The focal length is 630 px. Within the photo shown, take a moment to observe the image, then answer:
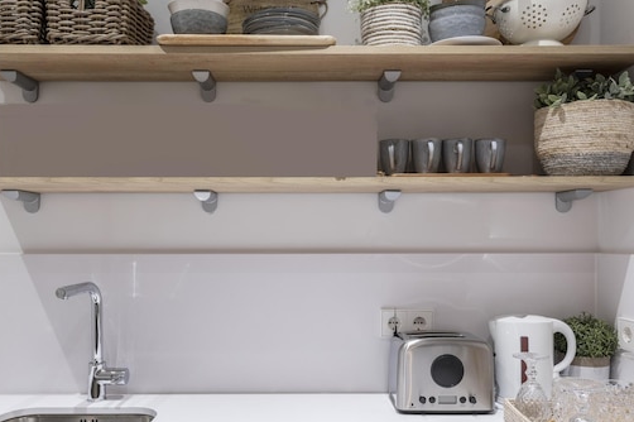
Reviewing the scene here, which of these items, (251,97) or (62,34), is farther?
(251,97)

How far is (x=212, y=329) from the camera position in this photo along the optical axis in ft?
5.91

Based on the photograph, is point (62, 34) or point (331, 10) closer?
point (62, 34)

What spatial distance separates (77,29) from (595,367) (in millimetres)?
1607

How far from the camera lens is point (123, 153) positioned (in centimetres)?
160

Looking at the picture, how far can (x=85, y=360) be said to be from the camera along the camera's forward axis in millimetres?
1784

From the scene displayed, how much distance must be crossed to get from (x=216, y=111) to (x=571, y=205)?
1.07 meters

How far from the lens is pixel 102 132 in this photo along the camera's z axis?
5.24ft

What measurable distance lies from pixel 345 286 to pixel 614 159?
0.78m

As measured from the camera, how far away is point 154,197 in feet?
5.97

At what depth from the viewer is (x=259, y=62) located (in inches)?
65.5

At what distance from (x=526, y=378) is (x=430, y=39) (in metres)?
0.94

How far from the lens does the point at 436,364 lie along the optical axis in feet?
5.22

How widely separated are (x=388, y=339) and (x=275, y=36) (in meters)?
0.90

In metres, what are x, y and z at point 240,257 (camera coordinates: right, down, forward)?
(-0.22, 0.13, 1.80)

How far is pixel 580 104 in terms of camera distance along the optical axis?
1596 millimetres

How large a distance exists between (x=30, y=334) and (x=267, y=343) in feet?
2.24

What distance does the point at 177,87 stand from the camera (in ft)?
6.08

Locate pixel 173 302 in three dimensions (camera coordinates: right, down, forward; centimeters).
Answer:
(-42, 27, 180)

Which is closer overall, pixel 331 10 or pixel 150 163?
pixel 150 163

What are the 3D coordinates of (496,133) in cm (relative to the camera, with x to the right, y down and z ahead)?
(53, -23, 188)
